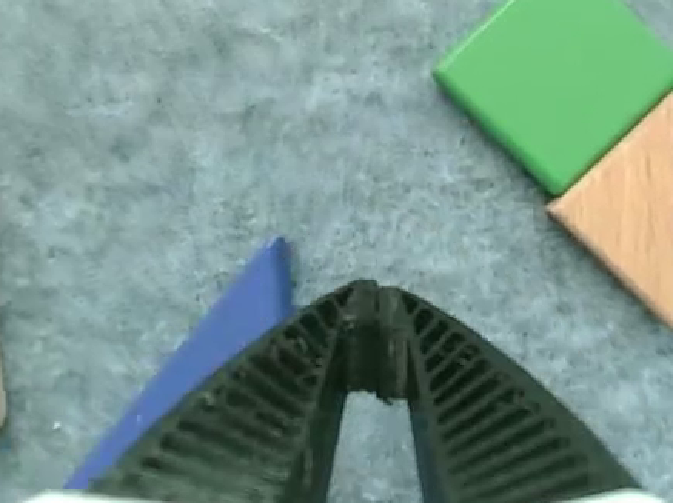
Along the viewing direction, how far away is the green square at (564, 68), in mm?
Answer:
132 mm.
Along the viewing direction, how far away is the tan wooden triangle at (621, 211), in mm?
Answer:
131 mm.
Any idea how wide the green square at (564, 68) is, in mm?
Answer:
35 mm.
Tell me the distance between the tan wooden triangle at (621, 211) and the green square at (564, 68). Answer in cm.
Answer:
2.9 cm.
